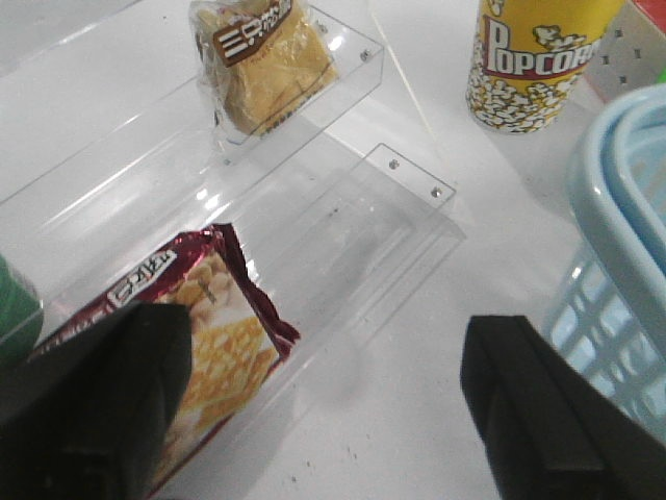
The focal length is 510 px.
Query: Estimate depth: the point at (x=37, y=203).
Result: Around 44.6cm.
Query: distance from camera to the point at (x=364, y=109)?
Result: Around 50.1cm.
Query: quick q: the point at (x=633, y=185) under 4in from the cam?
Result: Nope.
